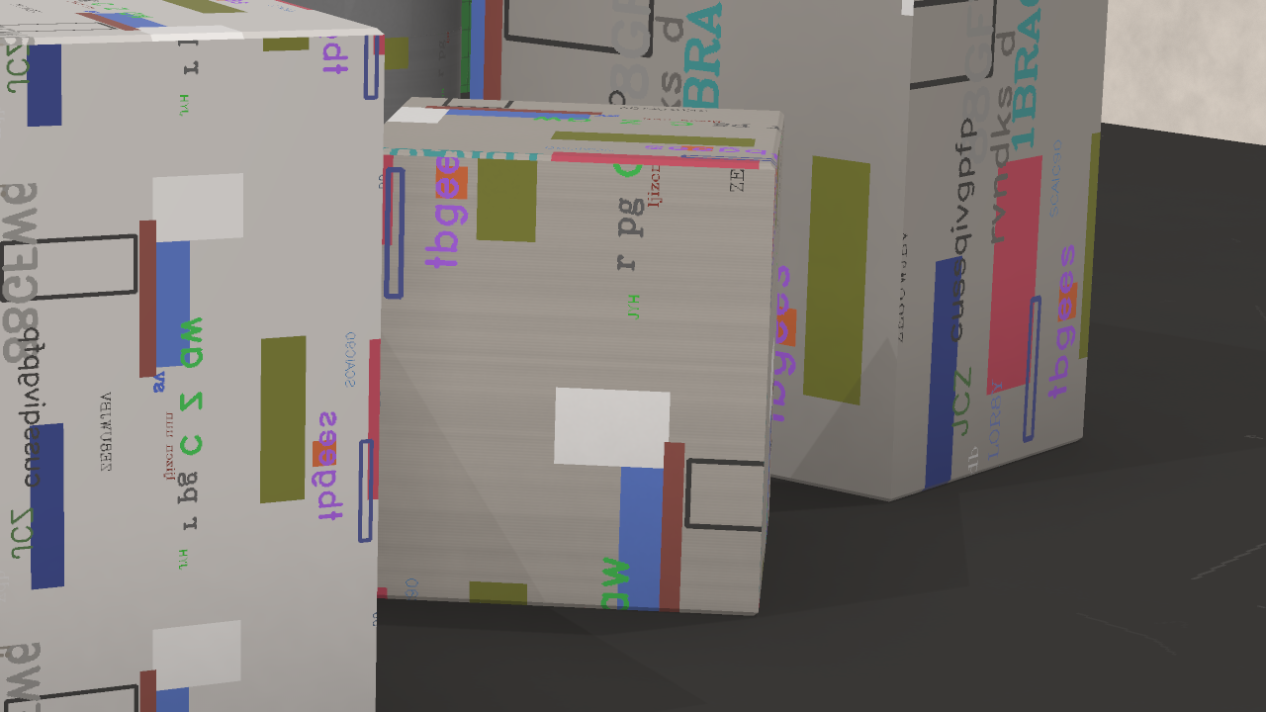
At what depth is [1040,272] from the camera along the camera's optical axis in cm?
63.3

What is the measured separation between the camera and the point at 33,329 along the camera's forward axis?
1.399 feet

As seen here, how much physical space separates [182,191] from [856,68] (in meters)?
0.192

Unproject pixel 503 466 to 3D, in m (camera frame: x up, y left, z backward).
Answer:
(-0.017, 0.020, -0.528)

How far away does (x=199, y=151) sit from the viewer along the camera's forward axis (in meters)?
0.432

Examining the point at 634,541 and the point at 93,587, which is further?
the point at 634,541

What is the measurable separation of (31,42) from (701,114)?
0.172 m

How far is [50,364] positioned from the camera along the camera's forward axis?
1.406ft

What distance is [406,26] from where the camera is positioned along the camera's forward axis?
0.639m

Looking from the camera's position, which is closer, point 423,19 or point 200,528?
point 200,528

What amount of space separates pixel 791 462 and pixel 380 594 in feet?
0.357

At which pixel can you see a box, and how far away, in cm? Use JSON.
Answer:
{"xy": [578, 354], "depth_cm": 52.4}

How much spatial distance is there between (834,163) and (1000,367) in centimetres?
5.6

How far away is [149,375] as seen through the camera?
0.435 m

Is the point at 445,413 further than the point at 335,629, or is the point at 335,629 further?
the point at 445,413

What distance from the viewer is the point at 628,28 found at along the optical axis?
624mm

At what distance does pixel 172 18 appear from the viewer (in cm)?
44.5

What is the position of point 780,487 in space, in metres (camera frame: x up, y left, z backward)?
(-0.024, -0.027, -0.613)
